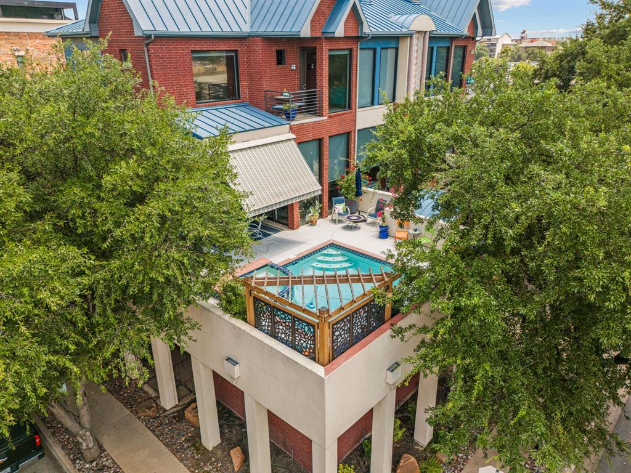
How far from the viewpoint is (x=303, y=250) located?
1831cm

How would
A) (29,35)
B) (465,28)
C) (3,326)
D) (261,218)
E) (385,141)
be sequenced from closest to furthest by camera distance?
(3,326)
(385,141)
(261,218)
(465,28)
(29,35)

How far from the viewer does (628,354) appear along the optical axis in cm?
788

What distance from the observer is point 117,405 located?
54.1ft

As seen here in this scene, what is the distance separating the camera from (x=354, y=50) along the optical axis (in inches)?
858

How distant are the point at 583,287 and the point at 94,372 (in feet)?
35.0

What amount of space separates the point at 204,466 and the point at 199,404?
2091mm

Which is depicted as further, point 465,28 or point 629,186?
point 465,28

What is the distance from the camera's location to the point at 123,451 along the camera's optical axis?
47.3 ft

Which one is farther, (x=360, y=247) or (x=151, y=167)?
(x=360, y=247)

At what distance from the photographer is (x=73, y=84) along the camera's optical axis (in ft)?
32.8

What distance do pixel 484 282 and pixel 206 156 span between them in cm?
791

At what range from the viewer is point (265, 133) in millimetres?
18859

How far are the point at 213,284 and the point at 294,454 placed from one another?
24.7 feet

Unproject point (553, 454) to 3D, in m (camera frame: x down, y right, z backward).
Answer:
(4.19, 4.58, -8.03)

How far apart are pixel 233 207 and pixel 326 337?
4.07 meters

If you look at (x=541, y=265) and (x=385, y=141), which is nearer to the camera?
(x=541, y=265)

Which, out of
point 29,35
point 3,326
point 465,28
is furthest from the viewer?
point 29,35

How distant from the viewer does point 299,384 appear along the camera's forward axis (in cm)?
1008

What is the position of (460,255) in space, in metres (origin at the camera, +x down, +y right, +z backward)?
(0.47, 3.61, -10.40)

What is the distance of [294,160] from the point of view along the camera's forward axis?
19.3 meters

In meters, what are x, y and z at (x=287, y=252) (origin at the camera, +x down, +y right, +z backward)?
(0.71, -1.22, -18.17)

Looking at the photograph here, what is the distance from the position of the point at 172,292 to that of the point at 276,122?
1171 centimetres
